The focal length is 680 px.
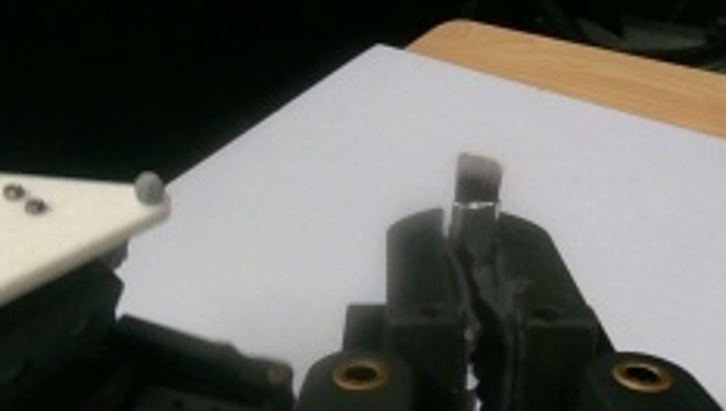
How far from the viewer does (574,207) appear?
417mm

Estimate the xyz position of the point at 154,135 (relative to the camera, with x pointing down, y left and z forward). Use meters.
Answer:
(-0.114, 0.343, 1.144)

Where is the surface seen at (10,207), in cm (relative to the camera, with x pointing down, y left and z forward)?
(0.1, 7.9, 15.6)

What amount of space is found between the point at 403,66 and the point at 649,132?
9.52 inches

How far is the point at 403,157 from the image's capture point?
512 millimetres

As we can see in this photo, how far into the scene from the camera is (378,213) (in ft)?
1.534

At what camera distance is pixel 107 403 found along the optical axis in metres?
0.176

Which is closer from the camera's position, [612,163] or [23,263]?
[23,263]

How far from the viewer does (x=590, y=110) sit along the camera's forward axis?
1.610 ft

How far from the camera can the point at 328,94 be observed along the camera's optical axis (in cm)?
61.8

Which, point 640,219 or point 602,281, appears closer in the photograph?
point 602,281

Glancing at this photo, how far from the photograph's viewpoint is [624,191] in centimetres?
41.6

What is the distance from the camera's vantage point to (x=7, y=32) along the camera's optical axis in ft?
3.121

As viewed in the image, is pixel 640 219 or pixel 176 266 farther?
pixel 176 266

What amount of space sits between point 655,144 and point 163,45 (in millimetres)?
886

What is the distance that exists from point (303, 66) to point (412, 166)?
906 millimetres

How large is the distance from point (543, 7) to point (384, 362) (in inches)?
62.39
